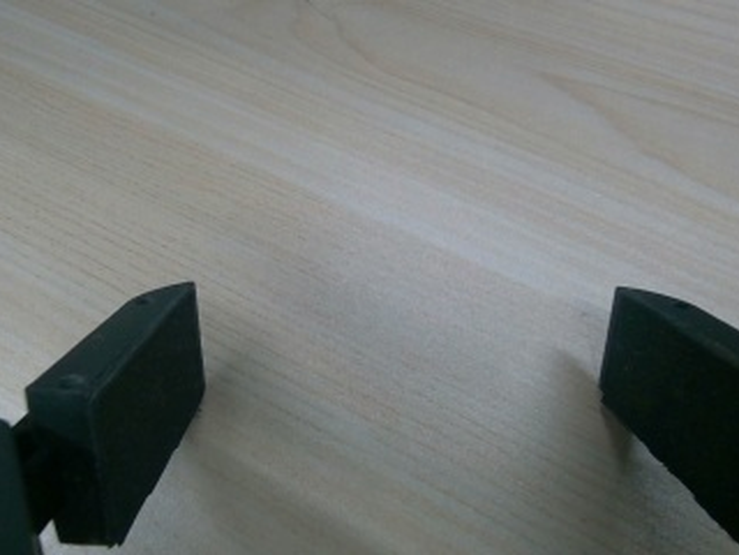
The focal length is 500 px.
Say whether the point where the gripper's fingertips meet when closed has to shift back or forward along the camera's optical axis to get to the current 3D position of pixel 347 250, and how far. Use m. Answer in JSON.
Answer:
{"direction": "forward", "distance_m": 0.053}

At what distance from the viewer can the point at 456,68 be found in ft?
0.711

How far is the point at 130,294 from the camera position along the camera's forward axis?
15.6 cm

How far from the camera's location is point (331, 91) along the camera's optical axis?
207 mm

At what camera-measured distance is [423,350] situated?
0.486 ft

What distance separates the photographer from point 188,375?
0.101 meters

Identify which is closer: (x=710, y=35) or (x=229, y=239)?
(x=229, y=239)

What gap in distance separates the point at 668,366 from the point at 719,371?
1.0 centimetres

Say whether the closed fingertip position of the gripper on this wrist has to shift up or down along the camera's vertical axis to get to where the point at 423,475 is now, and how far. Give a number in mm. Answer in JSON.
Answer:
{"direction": "down", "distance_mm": 45}

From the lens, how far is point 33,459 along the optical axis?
0.217 feet

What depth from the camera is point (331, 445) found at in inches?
5.27

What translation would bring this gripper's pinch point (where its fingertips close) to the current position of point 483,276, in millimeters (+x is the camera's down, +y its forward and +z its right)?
(-7, 49, 31)

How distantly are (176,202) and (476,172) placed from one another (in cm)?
10.8

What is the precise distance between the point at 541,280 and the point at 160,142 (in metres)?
0.147

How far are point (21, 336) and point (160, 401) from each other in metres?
0.093

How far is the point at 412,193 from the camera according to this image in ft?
0.588

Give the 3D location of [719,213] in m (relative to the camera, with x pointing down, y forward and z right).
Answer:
(-0.022, 0.177, 0.122)

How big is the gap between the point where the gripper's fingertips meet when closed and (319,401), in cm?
4.3

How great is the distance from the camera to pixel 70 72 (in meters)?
0.209

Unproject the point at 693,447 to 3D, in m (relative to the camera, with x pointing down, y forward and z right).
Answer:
(0.026, 0.079, 0.050)

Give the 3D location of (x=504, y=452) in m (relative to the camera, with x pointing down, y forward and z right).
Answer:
(0.046, 0.134, 0.036)

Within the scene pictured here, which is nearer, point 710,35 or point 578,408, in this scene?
point 578,408

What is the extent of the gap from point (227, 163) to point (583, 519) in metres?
0.159

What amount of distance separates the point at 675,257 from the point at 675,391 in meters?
0.101

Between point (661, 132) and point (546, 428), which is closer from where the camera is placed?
point (546, 428)
